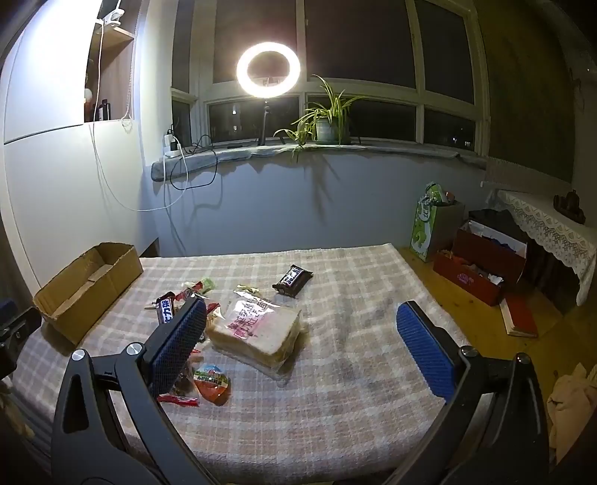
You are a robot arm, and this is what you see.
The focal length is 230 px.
Going by depth from the camera, is the spot at pixel column 362, row 69 the nearer one relative to the spot at pixel column 258, row 317? Nope
Which is farther from the spot the photo was taken from, the spot at pixel column 177, row 416 or the spot at pixel column 466, row 115? The spot at pixel column 466, row 115
Report the point-to-point distance between the spot at pixel column 258, row 317 and the spot at pixel column 466, row 115. No need to be exact. Approx. 216 cm
Please compute the straight-line distance between the spot at pixel column 362, row 69 and the spot at pixel column 221, row 50. No need to be exact. Approx. 101 cm
What's the camera's distance to the spot at pixel column 221, row 50? No need to be exact. Approx. 115 cm
Along the optical axis, what's the offset from the spot at pixel column 303, row 280 to the spot at pixel column 397, row 49? No need to be exact. Approx. 80 cm
